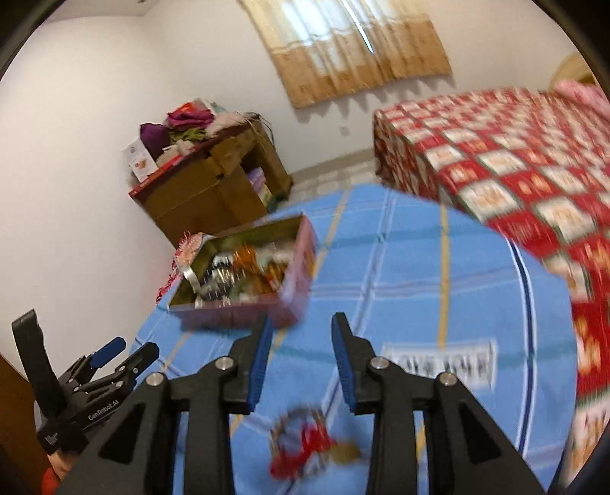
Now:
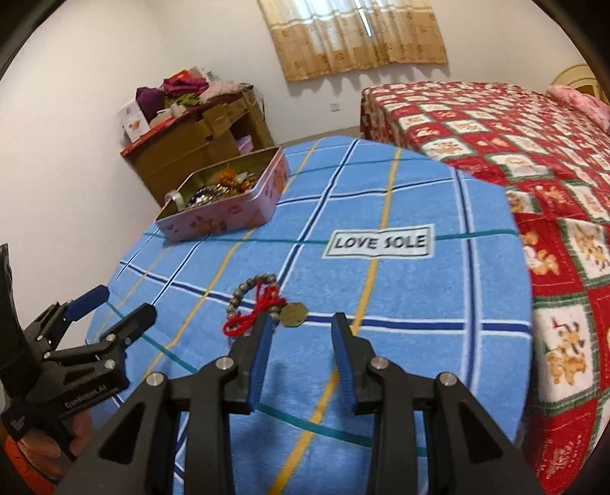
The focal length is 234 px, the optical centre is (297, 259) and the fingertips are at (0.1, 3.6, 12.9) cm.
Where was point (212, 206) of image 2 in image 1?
[234, 307]
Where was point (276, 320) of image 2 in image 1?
[327, 461]
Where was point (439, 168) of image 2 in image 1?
[496, 245]
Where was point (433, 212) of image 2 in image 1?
[496, 319]
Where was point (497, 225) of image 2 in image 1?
[558, 338]
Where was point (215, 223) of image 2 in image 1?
[238, 319]
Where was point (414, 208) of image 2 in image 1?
[475, 313]
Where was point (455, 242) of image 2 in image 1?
[517, 373]
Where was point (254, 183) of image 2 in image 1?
[280, 273]
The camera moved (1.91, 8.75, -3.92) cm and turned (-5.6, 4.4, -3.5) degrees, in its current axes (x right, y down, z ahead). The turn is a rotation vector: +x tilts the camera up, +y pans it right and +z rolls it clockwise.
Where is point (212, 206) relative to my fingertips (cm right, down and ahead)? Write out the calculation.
Same point in image 1: (234, 307)
Lens distortion: too large to triangulate
Estimated depth ≈ 27.9 cm
Right of the camera ≈ -10.9 cm
Down from the camera ≈ -6.8 cm
From the fingertips = (right, down, depth) − fingertips = (-10.9, -6.8, 27.9) − (0.1, 3.6, 12.9) = (-11.0, -10.4, 15.0) cm
Is that point where the fingertips would close? no
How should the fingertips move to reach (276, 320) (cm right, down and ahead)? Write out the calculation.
Same point in image 1: (327, 461)
Lens distortion: too large to triangulate
Estimated depth ≈ 17.6 cm
Right of the camera = (x − centre x) × depth / focal length = (276 − 297) × 17.6 / 234 = -1.6 cm
Down from the camera = (y − centre y) × depth / focal length = (320 − 259) × 17.6 / 234 = 4.6 cm
From the fingertips = (right, down, depth) − fingertips = (-1.6, 4.6, 17.6) − (0.1, 3.6, 12.9) = (-1.7, 1.0, 4.7) cm
Is that point where the fingertips would close? no
